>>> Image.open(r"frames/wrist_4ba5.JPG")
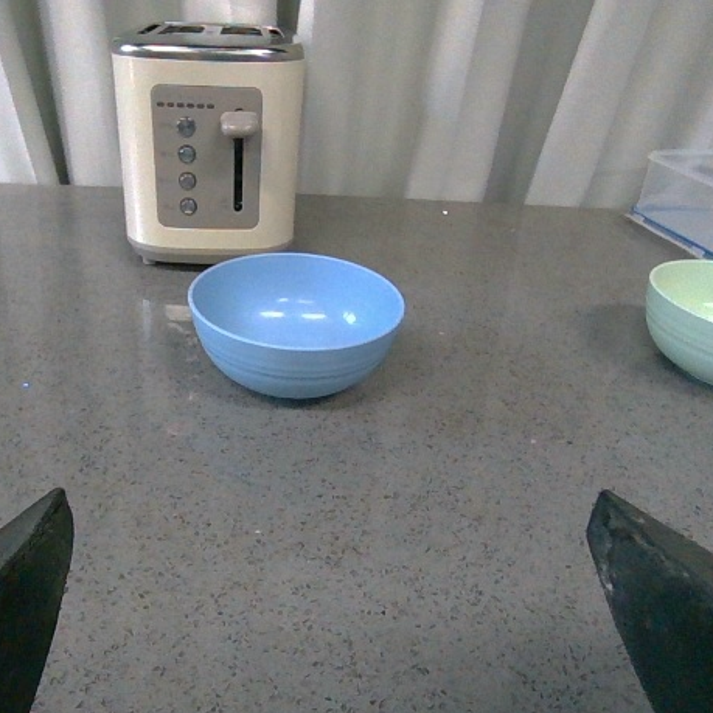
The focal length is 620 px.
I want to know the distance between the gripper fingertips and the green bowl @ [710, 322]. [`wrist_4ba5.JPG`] about 15.7 in
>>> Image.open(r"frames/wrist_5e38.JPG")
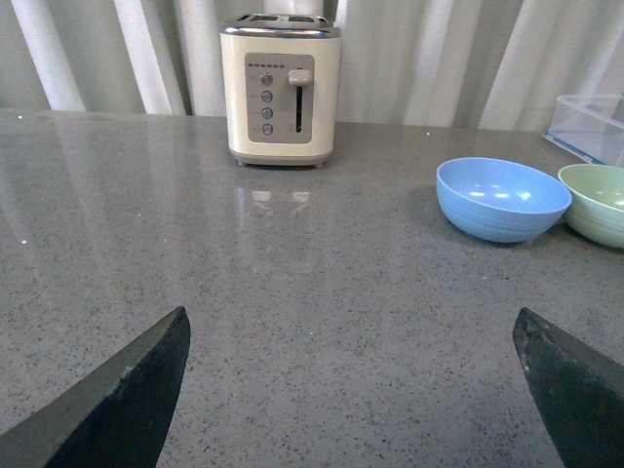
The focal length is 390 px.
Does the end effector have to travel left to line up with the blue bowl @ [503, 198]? no
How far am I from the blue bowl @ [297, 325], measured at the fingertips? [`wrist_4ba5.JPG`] about 13.7 in
